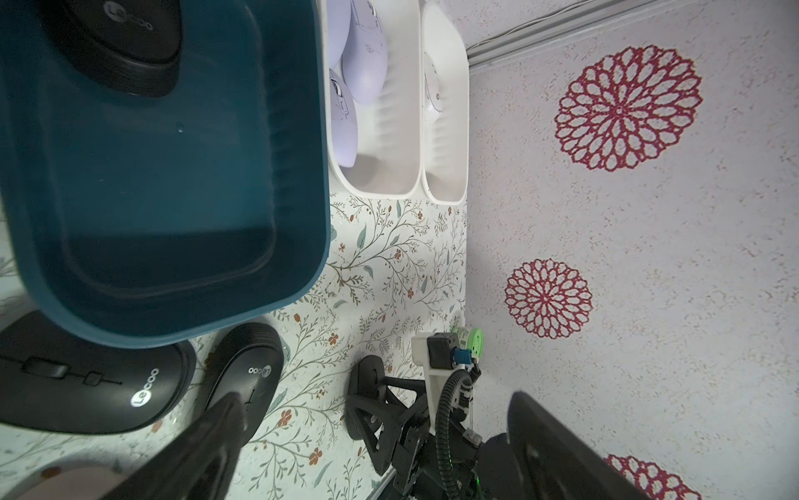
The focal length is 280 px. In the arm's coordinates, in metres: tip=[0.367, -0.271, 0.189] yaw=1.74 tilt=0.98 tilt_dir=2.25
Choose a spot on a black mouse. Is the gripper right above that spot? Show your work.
Black mouse: at (117, 43)
Spot straight below the gripper: (221, 331)
Gap right in the image ≈ -0.037 m
Gap up in the image ≈ 0.152 m
Image right, in the arm's axes = (cos(yaw), sin(yaw)) = (cos(1.74), sin(1.74)) = (-0.168, 0.986)
Image up, in the arm's axes = (-sin(yaw), cos(yaw)) = (-0.986, -0.168)
Move = gap right × image right + gap up × image up = -0.037 × (-0.168, 0.986) + 0.152 × (-0.986, -0.168) = (-0.144, -0.062) m
New position = tip + move = (0.367, -0.271) + (-0.144, -0.062) = (0.223, -0.333) m
Distance to move = √((-0.144)² + (-0.062)²) = 0.157 m
Lined up (within 0.02 m)? 0.157 ≥ 0.02, so no
